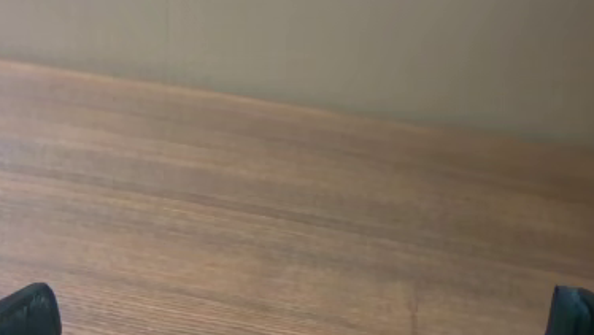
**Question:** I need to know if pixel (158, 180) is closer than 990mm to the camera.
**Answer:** yes

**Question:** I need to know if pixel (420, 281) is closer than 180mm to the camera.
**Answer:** no

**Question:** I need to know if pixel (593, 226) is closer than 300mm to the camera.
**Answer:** no

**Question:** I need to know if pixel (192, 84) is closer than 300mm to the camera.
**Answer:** no

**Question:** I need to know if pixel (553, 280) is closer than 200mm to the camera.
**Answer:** no

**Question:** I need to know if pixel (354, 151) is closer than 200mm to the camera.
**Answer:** no

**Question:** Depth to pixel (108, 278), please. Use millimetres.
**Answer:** 352

